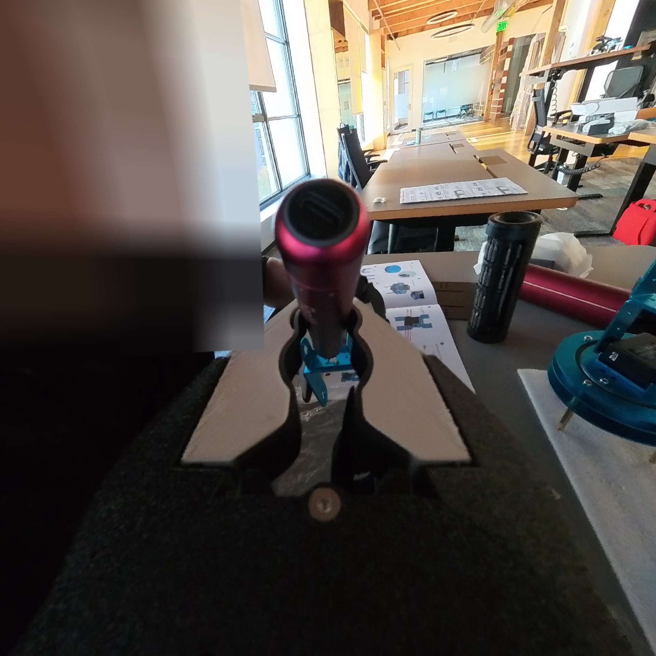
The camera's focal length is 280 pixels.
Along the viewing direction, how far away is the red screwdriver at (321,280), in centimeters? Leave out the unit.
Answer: 7.3
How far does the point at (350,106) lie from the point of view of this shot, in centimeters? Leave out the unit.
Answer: 466.8
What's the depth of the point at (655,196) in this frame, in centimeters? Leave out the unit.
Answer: 273.2
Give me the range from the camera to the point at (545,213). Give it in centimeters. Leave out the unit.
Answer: 285.6
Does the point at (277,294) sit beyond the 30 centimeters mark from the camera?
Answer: Yes
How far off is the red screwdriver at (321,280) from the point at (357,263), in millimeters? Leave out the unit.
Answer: 10
